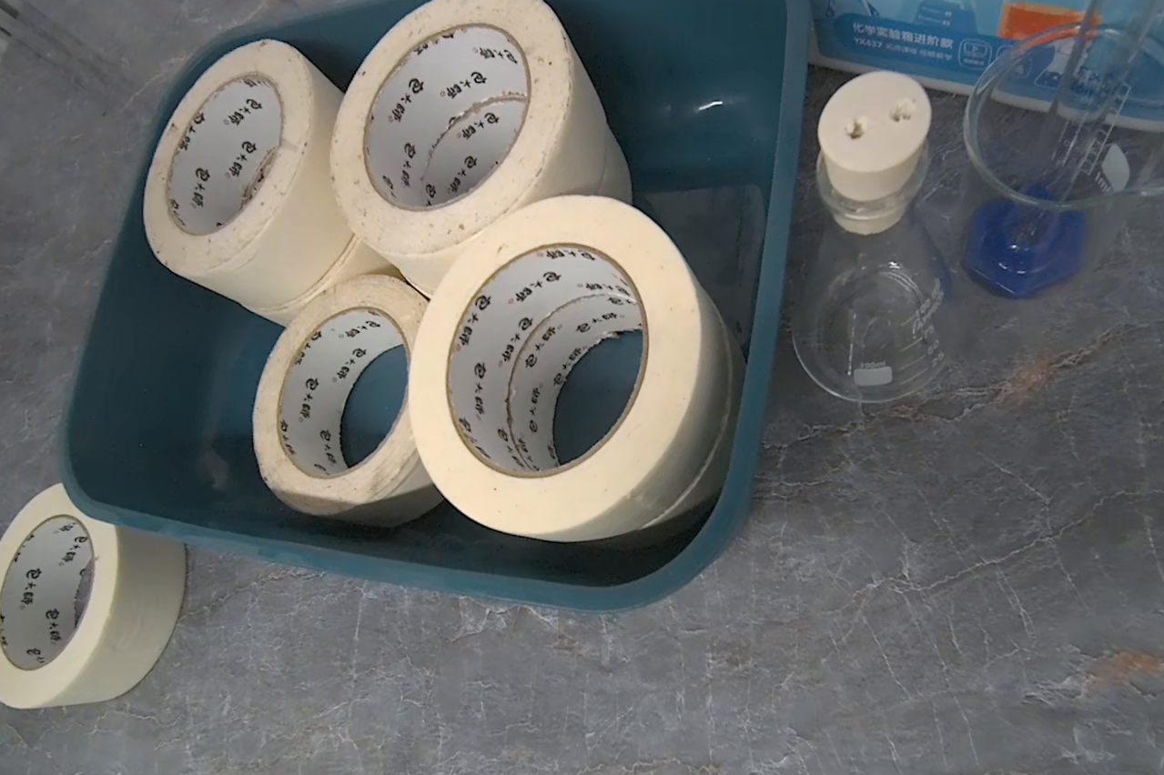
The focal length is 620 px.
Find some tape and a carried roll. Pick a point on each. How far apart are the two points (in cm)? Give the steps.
Tape: at (363, 317), depth ≈ 31.4 cm
Carried roll: at (472, 127), depth ≈ 30.7 cm
Gap across the image ≈ 10.4 cm
Depth gap = 31.4 - 30.7 = 0.7 cm
Total distance = √(gap across the image² + depth gap²) = √(10.4² + 0.7²) = 10.4 cm
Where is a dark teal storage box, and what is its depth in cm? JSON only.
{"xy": [684, 22], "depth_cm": 26.7}
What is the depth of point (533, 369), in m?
0.277
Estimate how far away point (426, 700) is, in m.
0.295
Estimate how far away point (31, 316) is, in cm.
48.7
